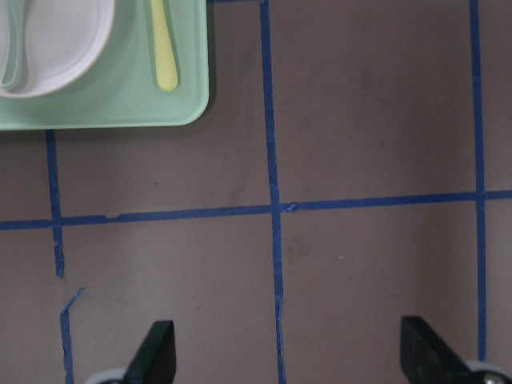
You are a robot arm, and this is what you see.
Q: I need to line up with the plate located at (66,31). How far sideways? (in inches) No need to be exact. Leave out the unit. Use signs: + is right.
A: -9
Q: Along the approach vector, what's the offset from the TCP to the plate located at (66,31)? (in inches) No need to be exact. Leave out the unit.
A: 10
